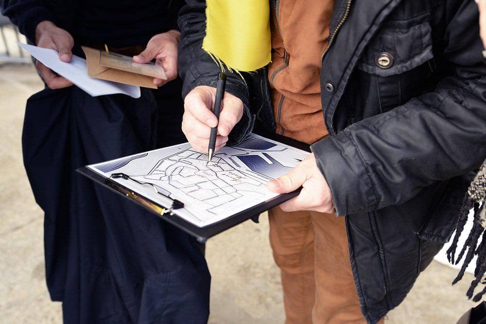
**Give me the direct distance from the clipboard clip spring seen at [135, 196] to the ballpoint pen seen at [216, 113]. Use m. A rough figure will do.**
~0.20m

**Give me the direct distance from the black clipboard seen at [181, 221] to the brown paper envelope seen at [113, 72]. Use m. A rough figure will do.**
~0.42m

**Give me the direct distance from point [183, 181] to point [415, 146]. Use m. A rough figure will do.**
~0.33m

**Give me the direct distance from point [236, 61] to point [108, 251]. Use m. A rough figure will do.**
~0.51m

